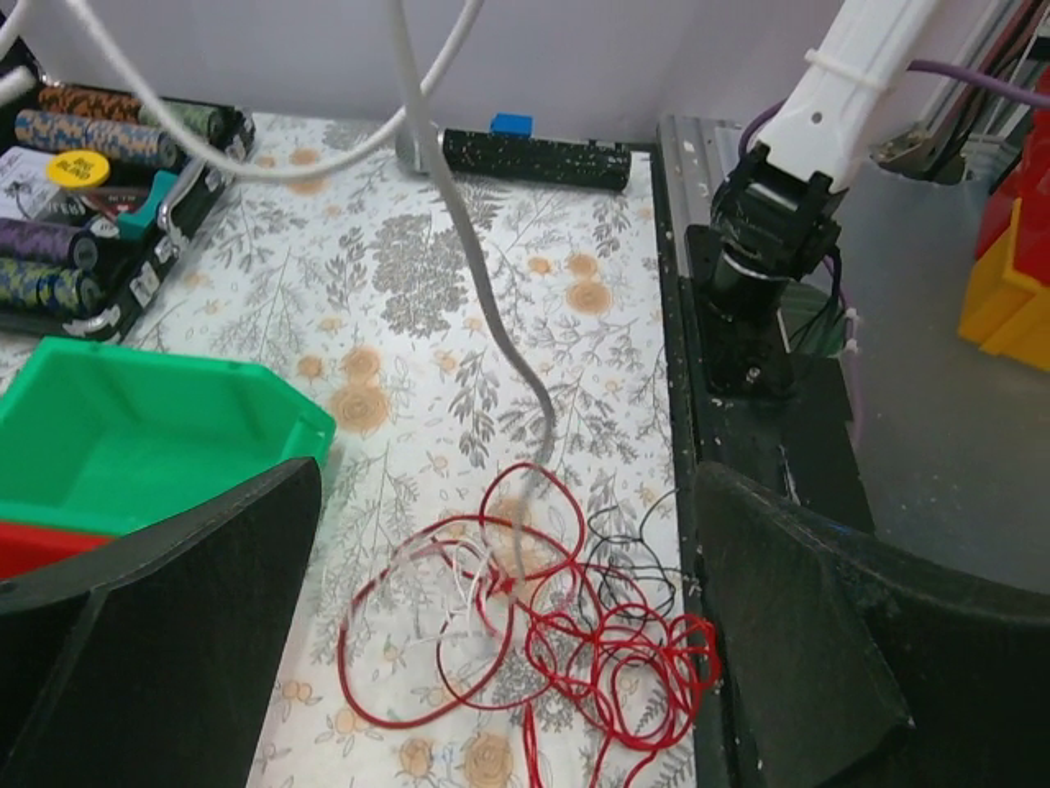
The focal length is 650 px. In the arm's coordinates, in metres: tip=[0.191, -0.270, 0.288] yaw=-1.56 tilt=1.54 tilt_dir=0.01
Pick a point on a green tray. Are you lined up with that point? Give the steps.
Green tray: pixel (118, 435)
Where the gripper would land if it went straight down: (484, 722)
Gap right in the image ≈ -0.263 m
Gap up in the image ≈ 0.174 m
Image right, in the arm's axes = (cos(yaw), sin(yaw)) = (cos(-1.56), sin(-1.56)) = (0.011, -1.000)
Image up, in the arm's axes = (-sin(yaw), cos(yaw)) = (1.000, 0.011)
Move = gap right × image right + gap up × image up = -0.263 × (0.011, -1.000) + 0.174 × (1.000, 0.011) = (0.171, 0.265) m
Target = tip + move = (0.191, -0.270) + (0.171, 0.265) = (0.362, -0.005) m
Length of the move = √(0.171² + 0.265²) = 0.315 m
Lined up (within 0.02 m)? 0.315 ≥ 0.02, so no
